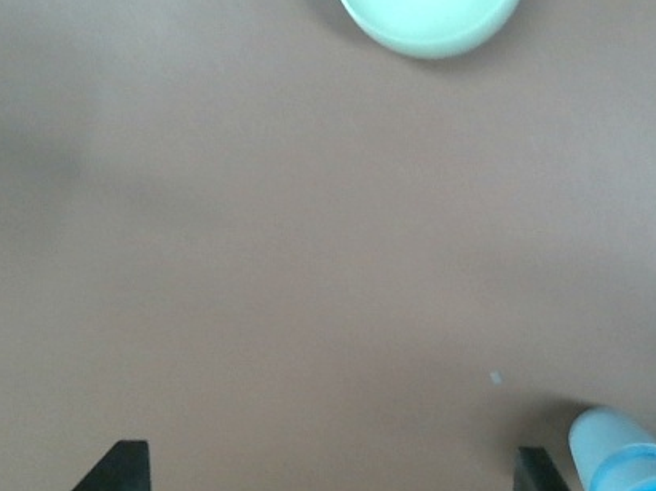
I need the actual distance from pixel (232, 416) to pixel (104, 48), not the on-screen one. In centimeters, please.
Approx. 32.3 centimetres.
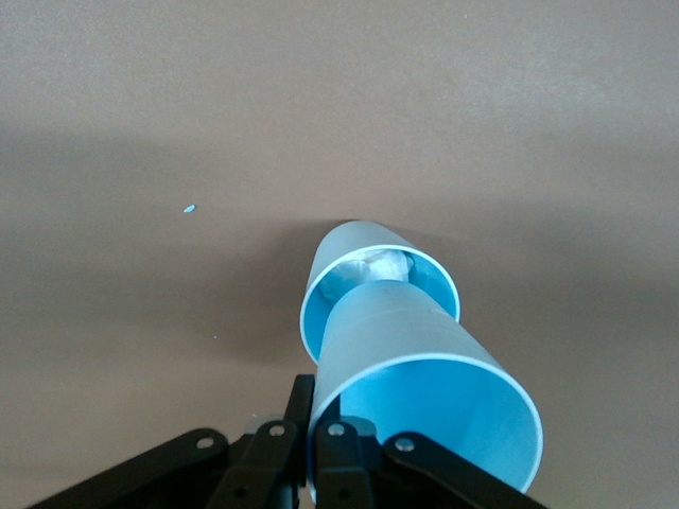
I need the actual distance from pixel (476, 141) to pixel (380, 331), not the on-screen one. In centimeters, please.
Approx. 16.8 centimetres.
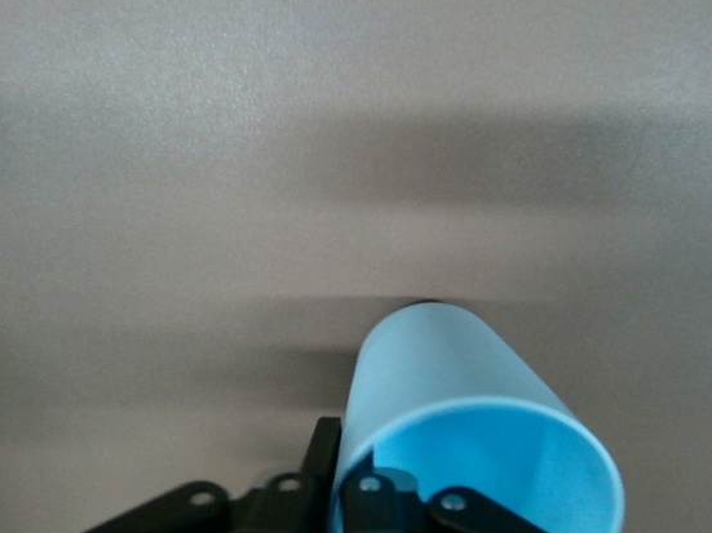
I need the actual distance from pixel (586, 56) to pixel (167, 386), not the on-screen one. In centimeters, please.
Approx. 20.3 centimetres.
